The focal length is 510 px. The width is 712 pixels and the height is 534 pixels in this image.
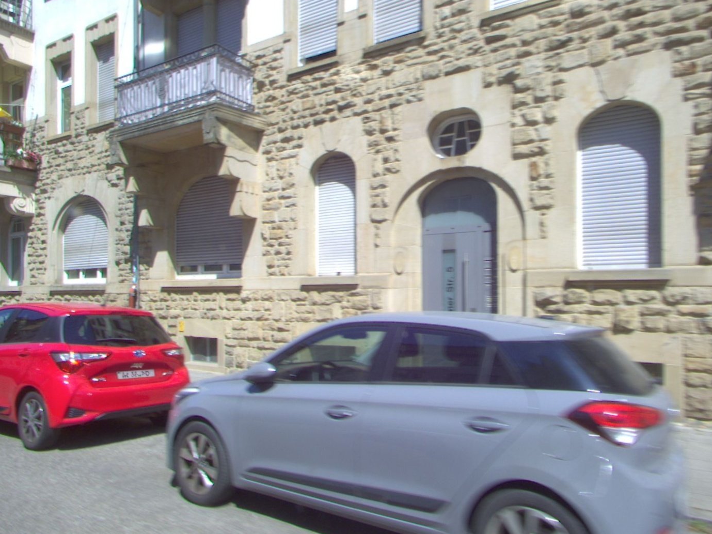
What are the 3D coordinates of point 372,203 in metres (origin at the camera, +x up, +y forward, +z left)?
(0.97, 8.15, -0.27)

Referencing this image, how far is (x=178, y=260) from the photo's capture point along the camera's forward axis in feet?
36.5

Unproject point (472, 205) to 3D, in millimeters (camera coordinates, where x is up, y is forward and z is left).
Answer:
(889, 7525, -1757)

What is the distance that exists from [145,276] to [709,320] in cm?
1042

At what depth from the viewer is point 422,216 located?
313 inches

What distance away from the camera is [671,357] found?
5.69 metres

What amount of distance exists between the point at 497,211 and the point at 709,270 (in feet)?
9.04

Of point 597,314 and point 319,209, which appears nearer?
point 597,314

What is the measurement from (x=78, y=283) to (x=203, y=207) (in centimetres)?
429

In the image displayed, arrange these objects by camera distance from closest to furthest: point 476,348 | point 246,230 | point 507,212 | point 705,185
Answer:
1. point 476,348
2. point 705,185
3. point 507,212
4. point 246,230

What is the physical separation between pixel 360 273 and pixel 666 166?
14.8 ft

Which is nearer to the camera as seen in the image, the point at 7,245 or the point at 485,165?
the point at 485,165

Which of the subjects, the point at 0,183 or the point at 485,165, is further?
the point at 0,183

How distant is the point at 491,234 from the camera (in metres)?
7.33

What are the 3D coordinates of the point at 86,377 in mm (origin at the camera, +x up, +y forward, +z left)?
(-1107, 5412, 2777)

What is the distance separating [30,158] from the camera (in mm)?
13747

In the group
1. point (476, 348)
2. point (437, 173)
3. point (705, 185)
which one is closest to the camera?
point (476, 348)

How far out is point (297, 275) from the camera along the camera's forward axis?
29.4ft

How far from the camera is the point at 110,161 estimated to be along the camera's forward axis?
12219 mm

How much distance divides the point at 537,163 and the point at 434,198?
5.59 ft

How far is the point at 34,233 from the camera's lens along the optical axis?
556 inches

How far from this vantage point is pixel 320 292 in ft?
28.3

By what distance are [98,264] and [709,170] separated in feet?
41.3
